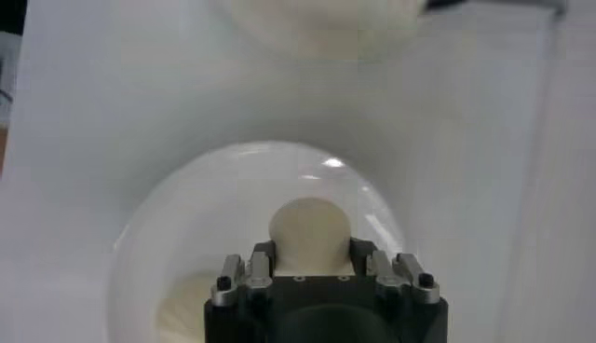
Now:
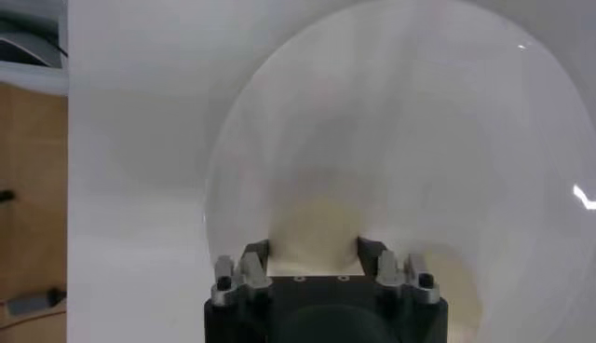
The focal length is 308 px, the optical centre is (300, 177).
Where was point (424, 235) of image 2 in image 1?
hidden
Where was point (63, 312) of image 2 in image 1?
out of view
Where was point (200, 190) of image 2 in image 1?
[106, 267]
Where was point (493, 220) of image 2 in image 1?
hidden
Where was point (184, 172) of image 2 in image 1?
[94, 253]
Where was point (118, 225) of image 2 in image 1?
[30, 294]
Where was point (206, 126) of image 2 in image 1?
[115, 218]
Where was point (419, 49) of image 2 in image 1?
[281, 173]
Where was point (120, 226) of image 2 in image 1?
[31, 296]
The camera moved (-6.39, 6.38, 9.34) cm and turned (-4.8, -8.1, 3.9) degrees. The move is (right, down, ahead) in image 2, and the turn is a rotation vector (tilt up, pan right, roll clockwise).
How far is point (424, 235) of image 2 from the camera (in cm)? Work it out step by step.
In image 1: hidden, so can't triangulate
Depth by eye: about 25.4 cm
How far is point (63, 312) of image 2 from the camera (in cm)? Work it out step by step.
In image 1: out of view, so can't triangulate
Depth by eye: about 96.4 cm
